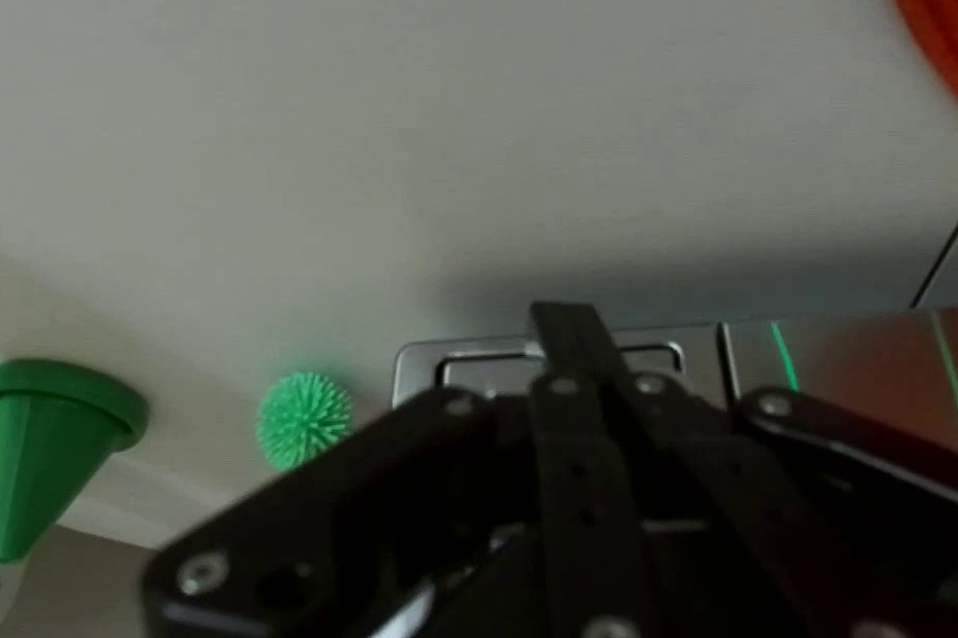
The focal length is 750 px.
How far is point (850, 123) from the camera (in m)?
0.172
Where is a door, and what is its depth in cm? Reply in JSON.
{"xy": [861, 377], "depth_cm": 18.5}
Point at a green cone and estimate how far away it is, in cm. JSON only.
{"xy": [48, 453], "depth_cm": 30.2}
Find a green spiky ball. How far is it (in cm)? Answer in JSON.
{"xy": [305, 418], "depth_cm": 27.9}
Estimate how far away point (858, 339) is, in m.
0.193
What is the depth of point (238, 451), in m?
0.372
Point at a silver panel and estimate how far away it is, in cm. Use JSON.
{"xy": [431, 362], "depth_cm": 21.6}
